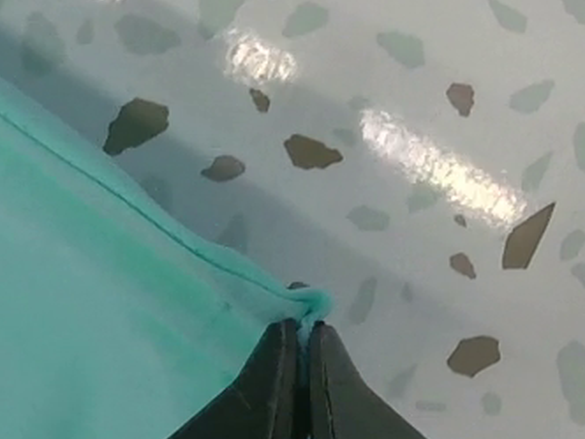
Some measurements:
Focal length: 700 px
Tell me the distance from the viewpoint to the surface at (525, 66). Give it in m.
0.225
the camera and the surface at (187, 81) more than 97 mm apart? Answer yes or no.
yes
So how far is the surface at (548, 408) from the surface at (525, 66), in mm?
120
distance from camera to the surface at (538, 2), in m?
0.222
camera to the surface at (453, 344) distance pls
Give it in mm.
241
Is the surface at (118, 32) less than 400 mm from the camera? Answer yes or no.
yes
